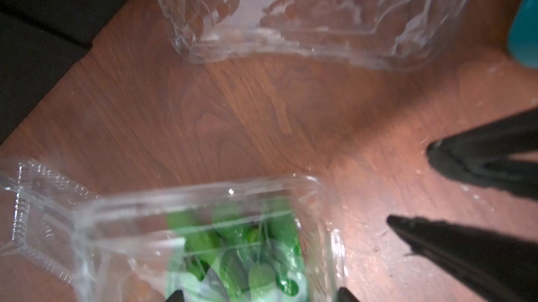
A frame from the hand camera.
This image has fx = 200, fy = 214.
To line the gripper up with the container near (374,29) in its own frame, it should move 7cm to the right and 11cm up.
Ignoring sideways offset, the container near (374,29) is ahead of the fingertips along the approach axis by 9cm.
